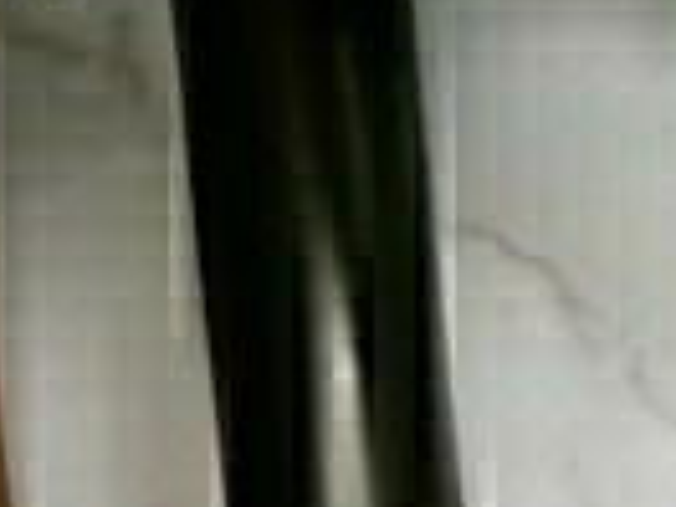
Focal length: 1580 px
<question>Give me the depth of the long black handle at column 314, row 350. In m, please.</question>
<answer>0.137 m</answer>
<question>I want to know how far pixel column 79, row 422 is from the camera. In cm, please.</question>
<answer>22.0 cm</answer>
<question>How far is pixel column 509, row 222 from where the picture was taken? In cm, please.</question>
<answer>21.9 cm</answer>
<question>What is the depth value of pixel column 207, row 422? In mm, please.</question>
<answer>221 mm</answer>
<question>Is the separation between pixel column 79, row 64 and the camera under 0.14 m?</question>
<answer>no</answer>
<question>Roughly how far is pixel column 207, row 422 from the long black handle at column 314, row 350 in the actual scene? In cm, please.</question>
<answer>8.7 cm</answer>
